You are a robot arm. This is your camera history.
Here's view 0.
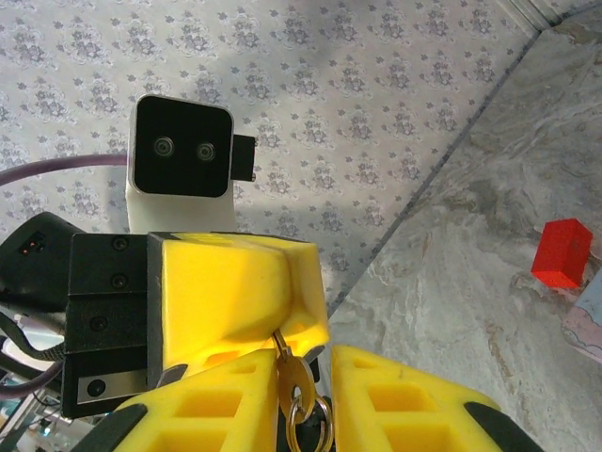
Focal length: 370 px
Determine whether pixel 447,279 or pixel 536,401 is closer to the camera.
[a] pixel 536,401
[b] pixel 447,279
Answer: a
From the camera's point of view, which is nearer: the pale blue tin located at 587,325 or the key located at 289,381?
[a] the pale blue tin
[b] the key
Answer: b
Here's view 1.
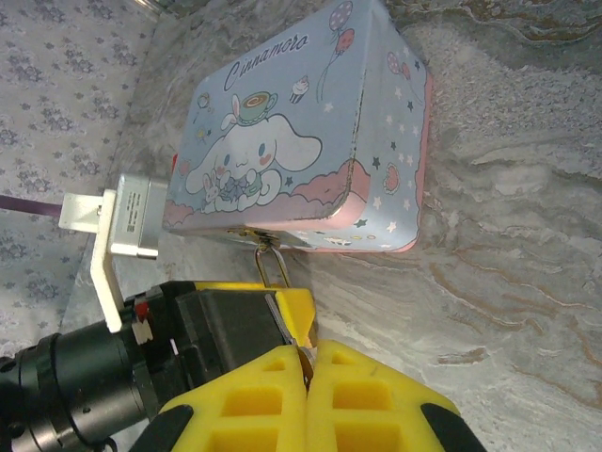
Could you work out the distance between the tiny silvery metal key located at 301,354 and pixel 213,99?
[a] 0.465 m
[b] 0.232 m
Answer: b
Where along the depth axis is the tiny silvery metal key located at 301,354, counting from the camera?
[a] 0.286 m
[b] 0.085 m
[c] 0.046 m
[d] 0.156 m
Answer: b
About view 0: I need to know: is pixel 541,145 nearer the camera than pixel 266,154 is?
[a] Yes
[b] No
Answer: a
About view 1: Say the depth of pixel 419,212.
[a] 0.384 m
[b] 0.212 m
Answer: b
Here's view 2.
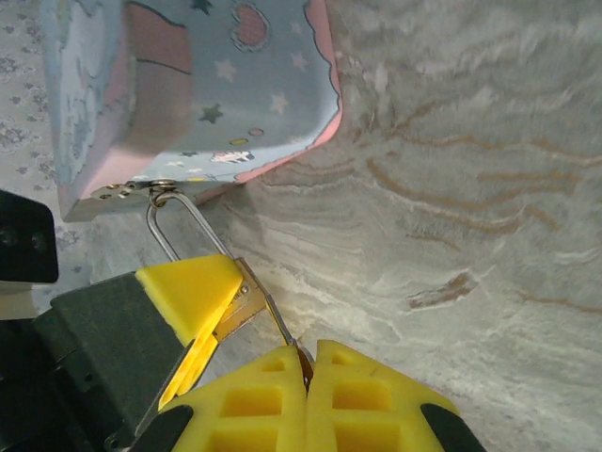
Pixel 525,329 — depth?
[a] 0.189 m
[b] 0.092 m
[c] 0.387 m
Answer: b
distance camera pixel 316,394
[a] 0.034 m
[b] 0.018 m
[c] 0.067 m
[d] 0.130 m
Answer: c
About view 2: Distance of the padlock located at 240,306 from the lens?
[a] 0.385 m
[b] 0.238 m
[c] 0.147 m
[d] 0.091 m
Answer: c
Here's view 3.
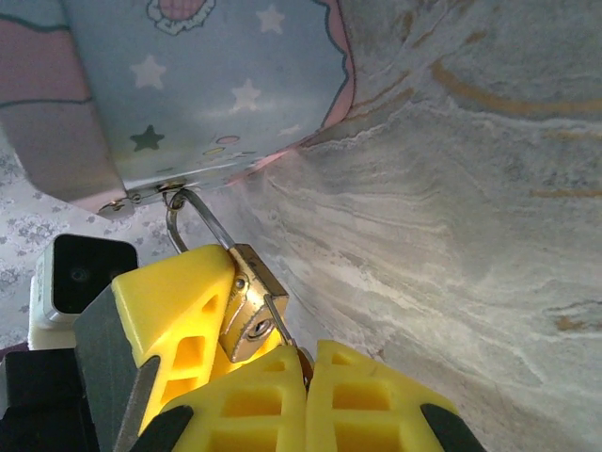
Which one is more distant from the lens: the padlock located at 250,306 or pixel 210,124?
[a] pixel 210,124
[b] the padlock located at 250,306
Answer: b
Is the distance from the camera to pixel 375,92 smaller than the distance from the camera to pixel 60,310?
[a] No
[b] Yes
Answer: b
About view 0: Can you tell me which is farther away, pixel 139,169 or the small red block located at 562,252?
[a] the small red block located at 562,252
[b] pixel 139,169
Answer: a
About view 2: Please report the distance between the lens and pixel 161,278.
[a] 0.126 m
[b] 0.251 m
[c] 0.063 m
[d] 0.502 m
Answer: a
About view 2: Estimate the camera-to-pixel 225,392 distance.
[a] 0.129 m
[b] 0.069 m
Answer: b
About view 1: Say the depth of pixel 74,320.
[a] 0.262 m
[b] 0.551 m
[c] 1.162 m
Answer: b
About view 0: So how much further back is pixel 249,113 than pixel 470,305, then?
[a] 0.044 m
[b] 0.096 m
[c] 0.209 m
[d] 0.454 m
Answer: c
